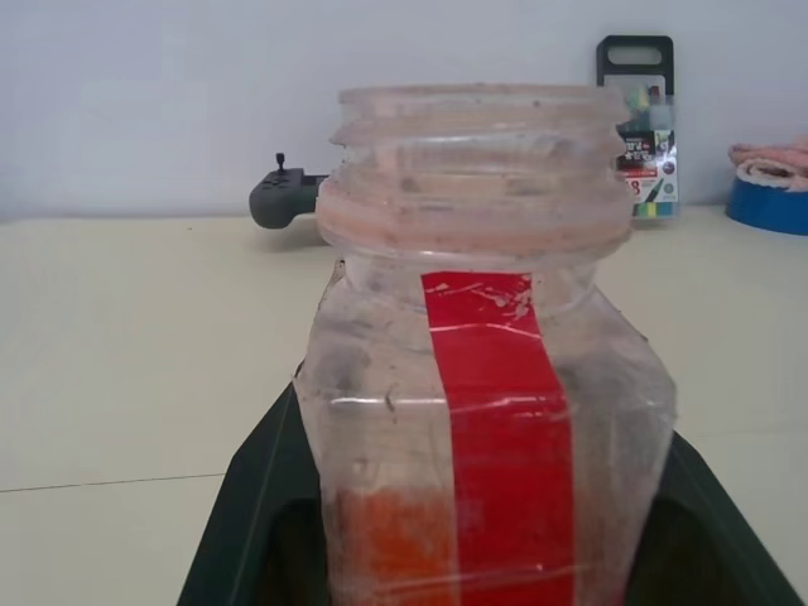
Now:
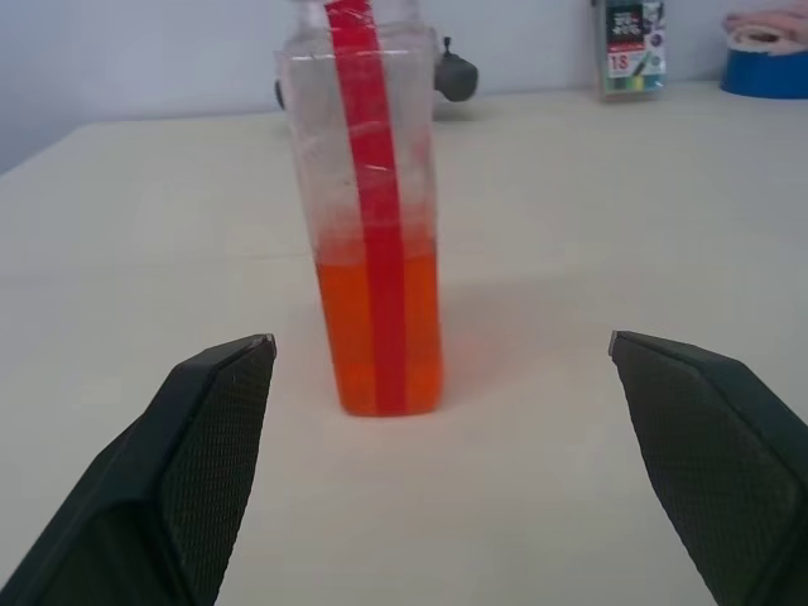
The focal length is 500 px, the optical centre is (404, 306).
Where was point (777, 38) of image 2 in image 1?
[791, 174]
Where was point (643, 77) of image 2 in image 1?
[656, 204]
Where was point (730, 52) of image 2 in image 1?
[739, 182]
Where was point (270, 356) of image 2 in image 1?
on the gripper
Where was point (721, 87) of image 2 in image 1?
[727, 214]
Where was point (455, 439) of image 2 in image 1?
out of view
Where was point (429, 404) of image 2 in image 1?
out of view
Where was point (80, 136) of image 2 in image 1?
[5, 240]
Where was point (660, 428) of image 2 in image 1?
on the gripper
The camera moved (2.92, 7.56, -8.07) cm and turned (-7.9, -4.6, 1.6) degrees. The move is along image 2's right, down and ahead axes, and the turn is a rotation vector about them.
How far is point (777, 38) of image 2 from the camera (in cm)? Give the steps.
In image 1: (791, 174)
Lens distortion: small
Corrected for the turn = (791, 174) rotated by (7.9, 4.6, -1.6) degrees = (877, 71)
Parallax in x = 877 - 777 = 100 px
Pixels from centre = 877 - 404 = 473 px
Depth = (focal length * move right - pixels from centre * move ahead) / parallax = (500 * 2.92 - 473 * (-8.07)) / 100 = (1460 - (-3817.11)) / 100 = 5277.11 / 100 = 52.8 cm
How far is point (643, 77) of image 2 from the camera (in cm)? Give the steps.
In image 1: (656, 204)
Lens distortion: small
Corrected for the turn = (656, 204) rotated by (7.9, 4.6, -1.6) degrees = (716, 115)
Parallax in x = 716 - 643 = 73 px
Pixels from centre = 716 - 404 = 312 px
Depth = (focal length * move right - pixels from centre * move ahead) / parallax = (500 * 2.92 - 312 * (-8.07)) / 73 = (1460 - (-2517.84)) / 73 = 3977.84 / 73 = 54.5 cm
